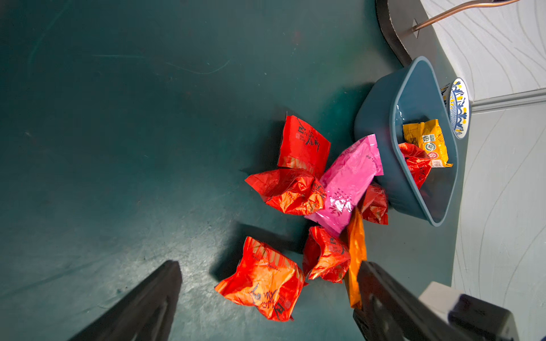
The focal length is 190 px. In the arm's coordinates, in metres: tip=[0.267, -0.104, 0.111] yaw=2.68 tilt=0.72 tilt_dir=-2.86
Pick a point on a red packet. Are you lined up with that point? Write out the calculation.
Red packet: pixel (327, 257)
Spot straight below the gripper: (211, 223)
Error right in the image ≈ 0.108 m
Error up in the image ≈ -0.040 m
Image right, in the arm's axes = (cos(yaw), sin(yaw)) = (cos(2.68), sin(2.68)) = (-0.895, 0.445)
Image up, in the arm's axes = (-sin(yaw), cos(yaw)) = (-0.445, -0.895)
Move = error right × image right + error up × image up = 0.108 × (-0.895, 0.445) + (-0.040) × (-0.445, -0.895) = (-0.079, 0.084) m
New position = tip + move = (0.267, -0.104) + (-0.079, 0.084) = (0.188, -0.020) m
Length of the move = √((-0.079)² + 0.084²) = 0.115 m
Lined up (within 0.02 m)? 0.115 ≥ 0.02, so no
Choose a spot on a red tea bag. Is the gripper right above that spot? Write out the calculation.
Red tea bag: pixel (289, 188)
Spot straight below the gripper: (211, 223)
Error right in the image ≈ 0.058 m
Error up in the image ≈ 0.031 m
Image right, in the arm's axes = (cos(yaw), sin(yaw)) = (cos(2.68), sin(2.68)) = (-0.895, 0.445)
Image up, in the arm's axes = (-sin(yaw), cos(yaw)) = (-0.445, -0.895)
Move = error right × image right + error up × image up = 0.058 × (-0.895, 0.445) + 0.031 × (-0.445, -0.895) = (-0.066, -0.002) m
New position = tip + move = (0.267, -0.104) + (-0.066, -0.002) = (0.201, -0.106) m
Length of the move = √((-0.066)² + (-0.002)²) = 0.066 m
Lined up (within 0.02 m)? 0.066 ≥ 0.02, so no
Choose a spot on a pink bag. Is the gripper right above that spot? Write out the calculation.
Pink bag: pixel (345, 180)
Spot straight below the gripper: (211, 223)
Error right in the image ≈ 0.145 m
Error up in the image ≈ 0.034 m
Image right, in the arm's axes = (cos(yaw), sin(yaw)) = (cos(2.68), sin(2.68)) = (-0.895, 0.445)
Image up, in the arm's axes = (-sin(yaw), cos(yaw)) = (-0.445, -0.895)
Move = error right × image right + error up × image up = 0.145 × (-0.895, 0.445) + 0.034 × (-0.445, -0.895) = (-0.145, 0.034) m
New position = tip + move = (0.267, -0.104) + (-0.145, 0.034) = (0.122, -0.070) m
Length of the move = √((-0.145)² + 0.034²) = 0.149 m
Lined up (within 0.02 m)? 0.149 ≥ 0.02, so no
